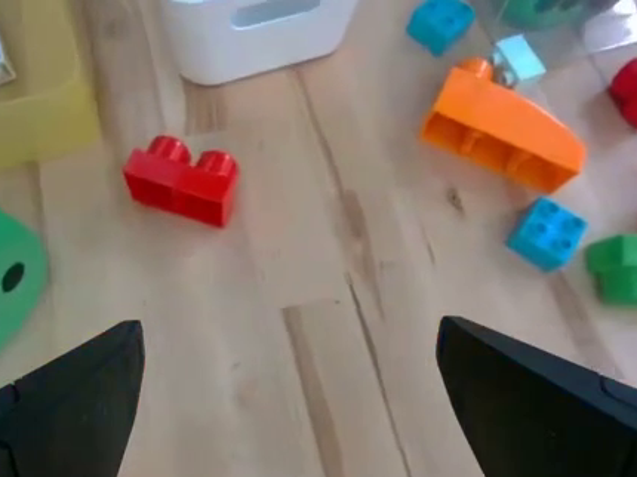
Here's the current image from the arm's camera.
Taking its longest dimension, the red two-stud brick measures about 0.064 metres.
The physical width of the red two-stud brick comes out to 0.040 metres.
